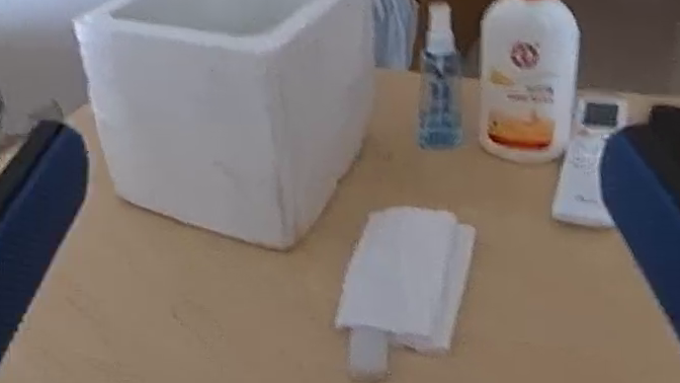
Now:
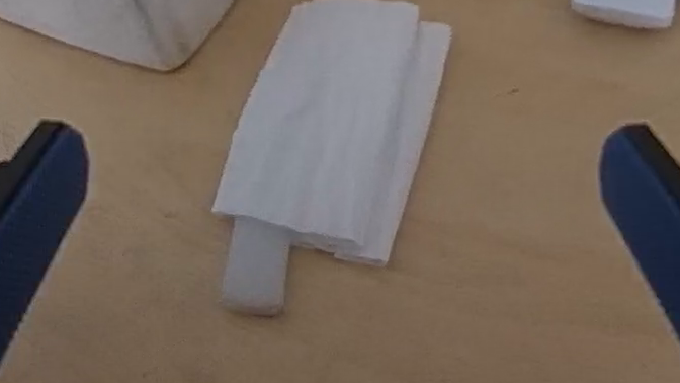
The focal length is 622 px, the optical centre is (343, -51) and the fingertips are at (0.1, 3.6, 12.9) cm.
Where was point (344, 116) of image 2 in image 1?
[416, 273]
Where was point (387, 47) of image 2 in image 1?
[437, 237]
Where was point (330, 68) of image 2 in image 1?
[403, 248]
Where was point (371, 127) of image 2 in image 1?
[434, 279]
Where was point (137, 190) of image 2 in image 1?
[274, 318]
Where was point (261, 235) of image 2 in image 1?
[370, 336]
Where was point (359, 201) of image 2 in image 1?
[431, 318]
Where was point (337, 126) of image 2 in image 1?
[412, 278]
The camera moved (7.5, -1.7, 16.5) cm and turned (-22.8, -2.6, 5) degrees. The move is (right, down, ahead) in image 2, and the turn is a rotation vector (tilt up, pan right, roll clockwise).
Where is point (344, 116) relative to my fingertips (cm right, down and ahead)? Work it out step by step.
Same point in image 1: (416, 273)
Lens distortion: too large to triangulate
Depth by eye: about 23.9 cm
Right of the camera: about 0.1 cm
Down from the camera: about 6.6 cm
From the fingertips = (right, down, depth) - fingertips = (0.1, 6.6, 23.9) - (0.1, 3.6, 12.9) = (0.0, 3.0, 11.0) cm
Is that point where the fingertips would close? no
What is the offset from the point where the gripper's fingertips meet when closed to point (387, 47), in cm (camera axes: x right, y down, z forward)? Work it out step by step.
Same point in image 1: (437, 237)
Lens distortion: too large to triangulate
Depth by eye: about 26.4 cm
Right of the camera = (x - centre x) * depth / focal length = (387 - 343) * 26.4 / 622 = 1.9 cm
Down from the camera = (y - centre y) * depth / focal length = (47 - (-51)) * 26.4 / 622 = 4.2 cm
From the fingertips = (right, down, depth) - fingertips = (1.9, 4.2, 26.4) - (0.1, 3.6, 12.9) = (1.8, 0.6, 13.5) cm
Is that point where the fingertips would close? no
